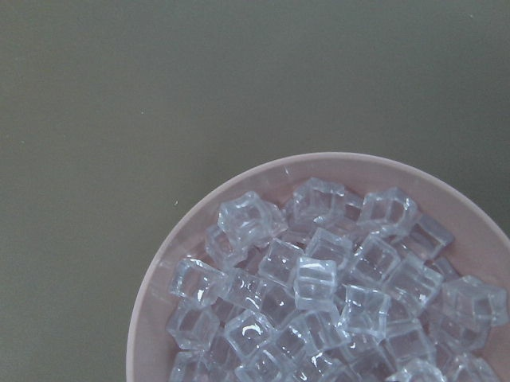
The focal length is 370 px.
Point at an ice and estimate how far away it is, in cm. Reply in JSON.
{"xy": [199, 282], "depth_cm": 21.1}
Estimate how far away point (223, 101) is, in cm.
29.5
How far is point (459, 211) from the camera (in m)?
0.190
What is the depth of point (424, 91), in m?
0.289
